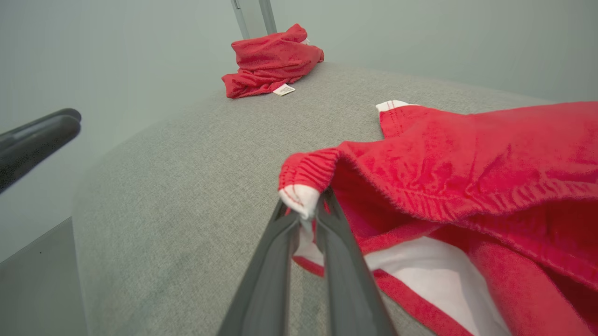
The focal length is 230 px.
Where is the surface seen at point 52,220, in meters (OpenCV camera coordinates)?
(-0.788, 0.172, 0.699)

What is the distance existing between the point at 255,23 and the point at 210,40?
22.6 centimetres

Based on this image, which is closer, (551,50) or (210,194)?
(210,194)

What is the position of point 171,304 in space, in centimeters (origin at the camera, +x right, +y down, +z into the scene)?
(-9.5, 10.2, 16.9)

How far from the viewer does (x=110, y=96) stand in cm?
67.9

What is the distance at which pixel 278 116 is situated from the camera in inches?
12.22

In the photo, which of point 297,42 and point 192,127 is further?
point 297,42

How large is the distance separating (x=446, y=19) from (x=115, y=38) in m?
0.863

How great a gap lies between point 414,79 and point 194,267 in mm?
358

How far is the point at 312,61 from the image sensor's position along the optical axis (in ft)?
1.302

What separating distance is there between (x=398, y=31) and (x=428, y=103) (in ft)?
1.440

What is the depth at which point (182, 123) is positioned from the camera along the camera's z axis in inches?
14.65

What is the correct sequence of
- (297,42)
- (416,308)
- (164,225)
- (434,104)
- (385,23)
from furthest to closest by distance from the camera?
(385,23) → (297,42) → (434,104) → (164,225) → (416,308)

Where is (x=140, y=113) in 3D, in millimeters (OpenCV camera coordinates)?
(-522, -178, 747)

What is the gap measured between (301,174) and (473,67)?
2.052 ft

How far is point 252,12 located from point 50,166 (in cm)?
84.8

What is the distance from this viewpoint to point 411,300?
0.417 feet

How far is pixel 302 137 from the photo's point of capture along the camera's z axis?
26.3 centimetres

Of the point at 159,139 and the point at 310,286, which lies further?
the point at 159,139

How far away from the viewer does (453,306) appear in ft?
0.391

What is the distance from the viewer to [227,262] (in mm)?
177

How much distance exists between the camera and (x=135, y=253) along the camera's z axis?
0.699 feet

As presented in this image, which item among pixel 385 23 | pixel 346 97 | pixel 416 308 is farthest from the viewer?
pixel 385 23
